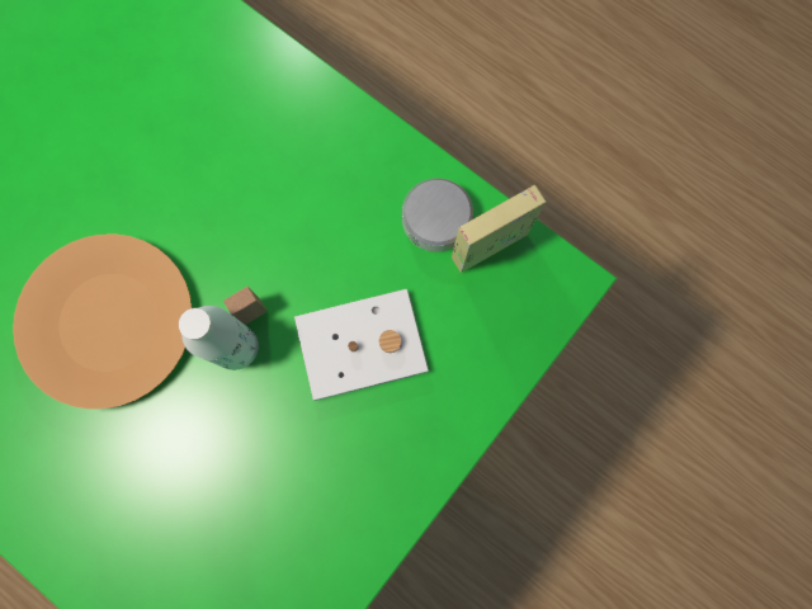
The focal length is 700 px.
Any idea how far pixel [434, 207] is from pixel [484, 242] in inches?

4 inches.

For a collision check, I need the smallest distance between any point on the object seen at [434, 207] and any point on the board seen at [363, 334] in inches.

2 inches.

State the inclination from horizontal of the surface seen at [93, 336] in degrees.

0°.

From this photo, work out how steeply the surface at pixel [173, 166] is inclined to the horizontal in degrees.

0°.

